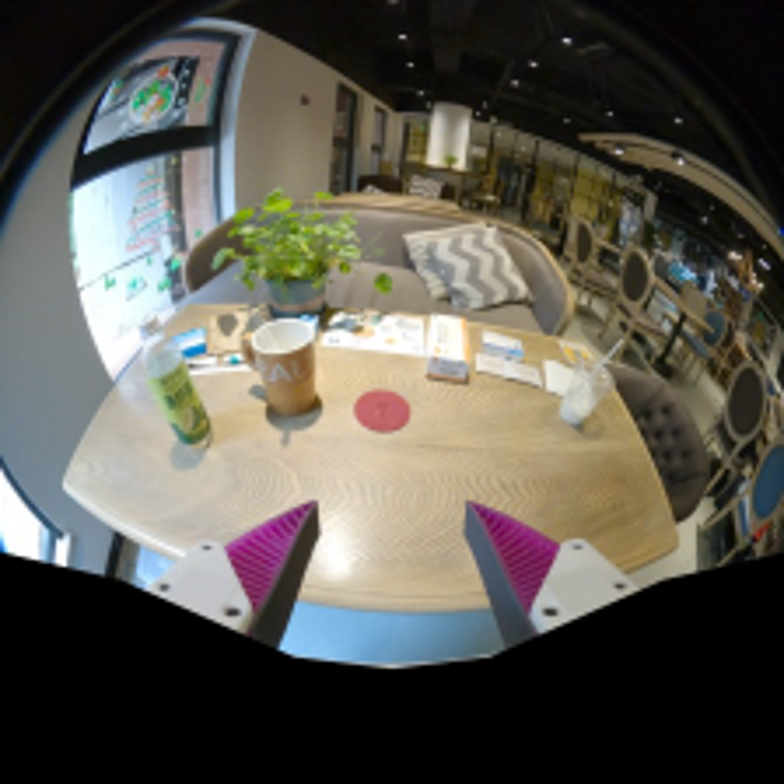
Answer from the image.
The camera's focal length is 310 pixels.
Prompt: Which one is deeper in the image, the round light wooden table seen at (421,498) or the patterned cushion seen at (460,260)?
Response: The patterned cushion

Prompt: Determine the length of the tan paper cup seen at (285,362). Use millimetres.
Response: About 145 millimetres

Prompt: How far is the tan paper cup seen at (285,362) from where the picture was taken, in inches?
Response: About 15.2 inches

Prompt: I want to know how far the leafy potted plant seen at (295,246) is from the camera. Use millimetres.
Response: About 510 millimetres

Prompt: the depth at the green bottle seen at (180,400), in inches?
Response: About 13.0 inches

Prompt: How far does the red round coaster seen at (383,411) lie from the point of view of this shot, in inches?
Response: About 19.4 inches

